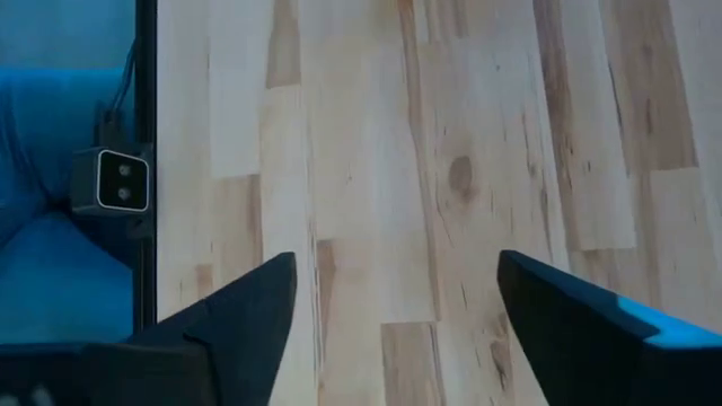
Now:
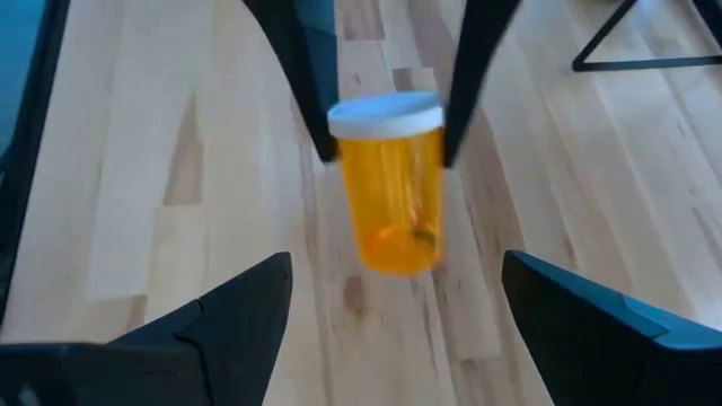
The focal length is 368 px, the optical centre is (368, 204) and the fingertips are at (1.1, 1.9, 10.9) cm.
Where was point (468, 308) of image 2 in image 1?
[599, 194]
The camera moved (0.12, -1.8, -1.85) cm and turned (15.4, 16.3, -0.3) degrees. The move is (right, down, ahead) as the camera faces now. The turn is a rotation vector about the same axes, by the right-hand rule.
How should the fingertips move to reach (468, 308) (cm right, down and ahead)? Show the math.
In image 1: (599, 194)
Lens distortion: small
With the camera's turn undone = (599, 194) rotated by (-15.4, -16.3, 0.3) degrees = (476, 291)
Parallax in y = 291 - 308 = -17 px
Pixels from centre = 291 - 204 = 87 px
Depth = (focal length * move down - pixels from centre * move ahead) / parallax = (368 * (-1.8) - 87 * (-1.85)) / (-17) = (-662.4 - (-160.95)) / (-17) = -501.45 / (-17) = 29.5 cm
Right of the camera = (x - centre x) * depth / focal length = (468 - 368) * 29.5 / 368 = 8.0 cm
Down from the camera = (y - centre y) * depth / focal length = (308 - 204) * 29.5 / 368 = 8.3 cm
Offset = (right, down, depth) - fingertips = (8.0, 8.3, 29.5) - (1.1, 1.9, 10.9) = (6.9, 6.4, 18.6) cm
Between the fingers? no
